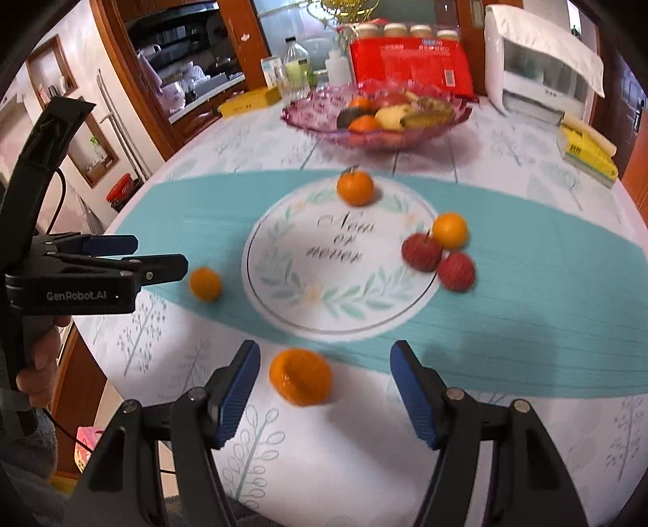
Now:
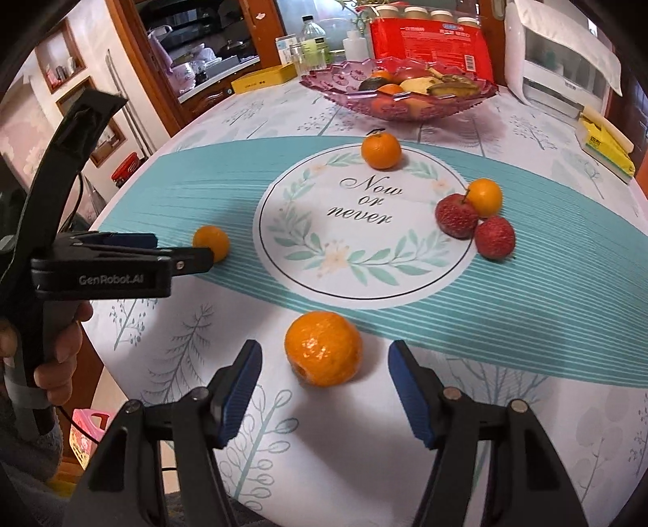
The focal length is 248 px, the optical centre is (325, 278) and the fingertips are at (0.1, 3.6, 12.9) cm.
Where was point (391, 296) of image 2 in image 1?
[359, 328]
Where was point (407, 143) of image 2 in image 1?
[382, 174]
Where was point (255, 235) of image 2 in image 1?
[244, 275]
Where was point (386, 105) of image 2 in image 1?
[360, 141]
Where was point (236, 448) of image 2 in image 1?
[235, 457]
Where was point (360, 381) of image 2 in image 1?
[335, 401]
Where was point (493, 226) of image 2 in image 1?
[454, 261]
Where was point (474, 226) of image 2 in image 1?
[437, 261]
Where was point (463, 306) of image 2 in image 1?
[424, 336]
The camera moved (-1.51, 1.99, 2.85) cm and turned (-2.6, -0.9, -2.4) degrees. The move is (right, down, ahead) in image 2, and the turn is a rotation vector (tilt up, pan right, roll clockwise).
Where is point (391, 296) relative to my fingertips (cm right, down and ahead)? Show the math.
In image 1: (359, 328)
Lens distortion: small
Without the rotation = (359, 328) rotated by (2.6, 0.9, 2.4) degrees = (361, 318)
Parallax in x = 361 − 391 = -30 px
Pixels from centre = 361 − 325 = 36 px
Depth = (focal length × move right − pixels from centre × move ahead) / parallax = (248 × (-1.51) − 36 × 2.85) / (-30) = (-374.48 − 102.6) / (-30) = -477.08 / (-30) = 15.9 cm
Right of the camera = (x − centre x) × depth / focal length = (391 − 325) × 15.9 / 248 = 4.2 cm
Down from the camera = (y − centre y) × depth / focal length = (296 − 278) × 15.9 / 248 = 1.2 cm
Offset = (right, down, depth) − fingertips = (4.2, 1.2, 15.9) − (0.1, 3.6, 12.9) = (4.1, -2.4, 3.0) cm
Between the fingers? no
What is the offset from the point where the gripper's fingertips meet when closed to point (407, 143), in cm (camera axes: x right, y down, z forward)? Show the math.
In image 1: (382, 174)
Lens distortion: too large to triangulate
Estimated depth ≈ 24.7 cm
Right of the camera ≈ 9.6 cm
Down from the camera ≈ -15.8 cm
Offset = (right, down, depth) − fingertips = (9.6, -15.8, 24.7) − (0.1, 3.6, 12.9) = (9.5, -19.4, 11.8) cm
Between the fingers? no
